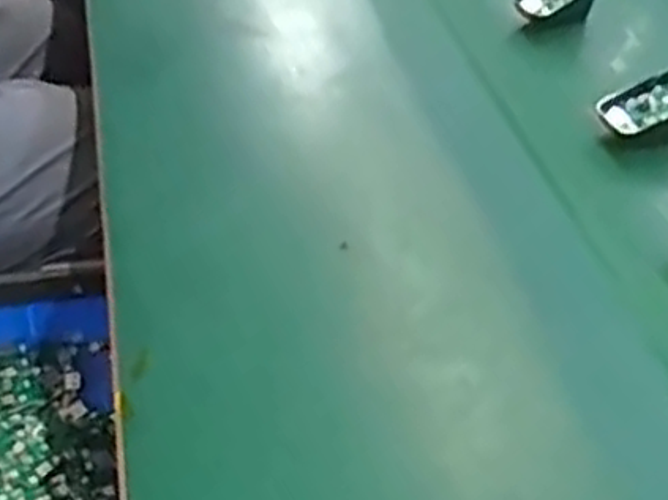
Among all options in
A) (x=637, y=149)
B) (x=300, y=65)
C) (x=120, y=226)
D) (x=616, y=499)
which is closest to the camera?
(x=616, y=499)

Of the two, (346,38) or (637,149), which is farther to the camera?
(346,38)

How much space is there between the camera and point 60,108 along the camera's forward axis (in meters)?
0.791

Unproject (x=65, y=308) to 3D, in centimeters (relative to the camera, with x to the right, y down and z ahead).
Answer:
(-19.7, 4.3, 71.4)

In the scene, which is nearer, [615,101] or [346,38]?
[615,101]

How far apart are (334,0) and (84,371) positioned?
16.82 inches

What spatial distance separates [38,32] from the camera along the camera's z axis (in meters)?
1.008

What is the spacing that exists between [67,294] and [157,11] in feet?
0.961

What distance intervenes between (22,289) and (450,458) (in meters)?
0.349

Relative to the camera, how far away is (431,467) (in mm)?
504

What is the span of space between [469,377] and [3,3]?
0.700 metres

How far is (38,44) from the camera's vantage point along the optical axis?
1.008 meters

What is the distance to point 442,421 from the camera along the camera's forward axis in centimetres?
51.9

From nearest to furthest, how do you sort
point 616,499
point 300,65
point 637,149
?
point 616,499, point 637,149, point 300,65

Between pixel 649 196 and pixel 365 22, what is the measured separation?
0.330 meters

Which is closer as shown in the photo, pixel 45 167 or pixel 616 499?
pixel 616 499

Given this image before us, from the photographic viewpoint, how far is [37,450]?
0.645 m

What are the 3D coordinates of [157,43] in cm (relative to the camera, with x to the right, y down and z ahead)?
(-15.1, -17.7, 83.5)

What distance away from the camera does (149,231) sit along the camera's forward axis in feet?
1.963

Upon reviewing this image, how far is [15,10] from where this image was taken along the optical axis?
100.2 cm

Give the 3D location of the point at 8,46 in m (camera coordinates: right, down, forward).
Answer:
(-0.326, -0.204, 0.968)

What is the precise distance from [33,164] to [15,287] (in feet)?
0.357

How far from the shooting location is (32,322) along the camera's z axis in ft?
2.332
